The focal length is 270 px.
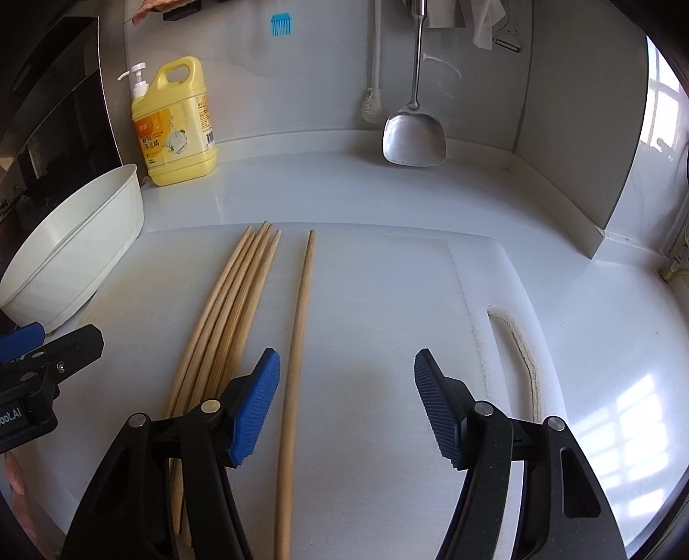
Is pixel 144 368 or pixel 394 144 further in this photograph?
pixel 394 144

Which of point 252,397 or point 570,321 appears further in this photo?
point 570,321

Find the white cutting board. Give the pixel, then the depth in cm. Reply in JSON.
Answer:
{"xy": [379, 301], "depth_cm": 17.1}

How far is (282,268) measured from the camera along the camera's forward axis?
192 millimetres

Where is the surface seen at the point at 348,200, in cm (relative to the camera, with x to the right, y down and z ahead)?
(0.3, -10.4, 28.1)

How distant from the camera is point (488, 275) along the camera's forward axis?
0.19 m

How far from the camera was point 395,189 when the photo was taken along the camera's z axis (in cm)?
30.0

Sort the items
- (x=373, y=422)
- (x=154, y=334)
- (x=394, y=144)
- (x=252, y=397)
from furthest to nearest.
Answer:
(x=394, y=144), (x=154, y=334), (x=373, y=422), (x=252, y=397)

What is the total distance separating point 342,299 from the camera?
172mm

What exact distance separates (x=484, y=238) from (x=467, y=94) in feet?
1.03

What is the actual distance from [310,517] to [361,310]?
12.2 centimetres

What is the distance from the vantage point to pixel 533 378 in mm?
131

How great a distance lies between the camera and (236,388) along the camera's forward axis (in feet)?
0.28

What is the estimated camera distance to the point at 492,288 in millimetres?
180

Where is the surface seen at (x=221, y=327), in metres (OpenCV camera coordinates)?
(-0.076, 0.020, 0.149)

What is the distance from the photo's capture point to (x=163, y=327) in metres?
0.15

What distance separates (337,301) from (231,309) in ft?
0.23

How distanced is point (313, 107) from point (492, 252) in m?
0.36
